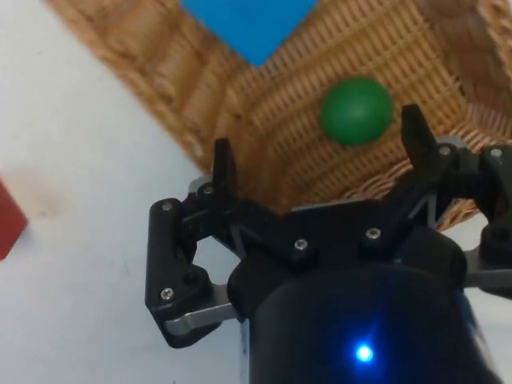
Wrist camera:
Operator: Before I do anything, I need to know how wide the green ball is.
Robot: ~0.041 m
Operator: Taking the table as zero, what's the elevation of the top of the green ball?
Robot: ~0.053 m
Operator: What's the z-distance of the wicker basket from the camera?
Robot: ~0.303 m
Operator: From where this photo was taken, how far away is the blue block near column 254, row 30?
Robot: ~0.242 m
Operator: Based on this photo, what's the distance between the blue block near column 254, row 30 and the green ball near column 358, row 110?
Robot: ~0.081 m
